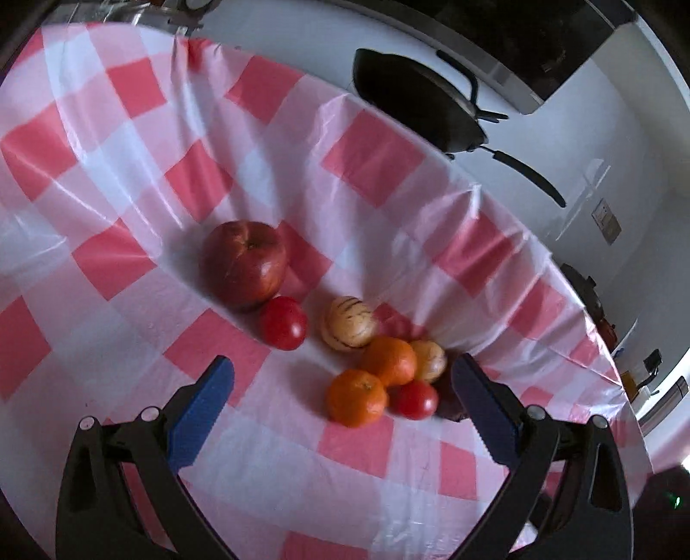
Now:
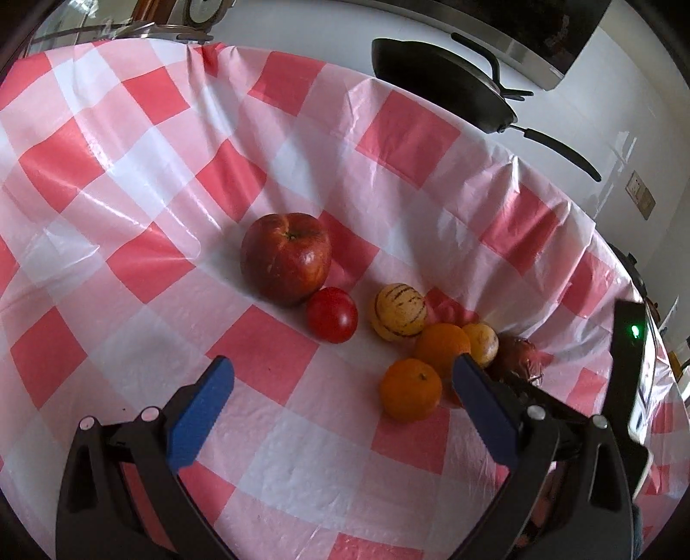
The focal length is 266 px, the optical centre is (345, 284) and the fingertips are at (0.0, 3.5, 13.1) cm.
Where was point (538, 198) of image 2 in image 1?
[495, 226]
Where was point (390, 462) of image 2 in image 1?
[336, 465]
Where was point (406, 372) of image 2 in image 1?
[353, 381]
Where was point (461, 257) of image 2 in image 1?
[413, 276]
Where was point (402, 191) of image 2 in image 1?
[360, 208]
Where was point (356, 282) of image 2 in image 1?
[309, 292]
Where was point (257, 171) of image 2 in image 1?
[224, 175]
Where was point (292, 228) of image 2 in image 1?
[251, 237]
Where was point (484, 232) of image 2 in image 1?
[437, 254]
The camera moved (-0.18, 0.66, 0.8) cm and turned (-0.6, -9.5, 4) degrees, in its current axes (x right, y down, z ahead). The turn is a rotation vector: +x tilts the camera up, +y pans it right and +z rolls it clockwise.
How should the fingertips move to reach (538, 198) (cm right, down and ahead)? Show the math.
In image 1: (495, 226)
Lens distortion: too large to triangulate
Depth by eye ≈ 14.4 cm
Right of the camera ≈ 13.7 cm
Down from the camera ≈ -6.1 cm
From the fingertips = (right, down, depth) − fingertips = (13.7, -6.1, 14.4) − (0.0, 3.5, 13.1) = (13.7, -9.6, 1.3) cm
Between the fingers? no
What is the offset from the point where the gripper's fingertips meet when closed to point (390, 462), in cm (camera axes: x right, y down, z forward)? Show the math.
In image 1: (336, 465)
Lens distortion: too large to triangulate
Depth by eye ≈ 13.3 cm
Right of the camera ≈ 2.7 cm
Down from the camera ≈ 10.7 cm
From the fingertips = (right, down, depth) − fingertips = (2.7, 10.7, 13.3) − (0.0, 3.5, 13.1) = (2.7, 7.2, 0.2) cm
Between the fingers? no
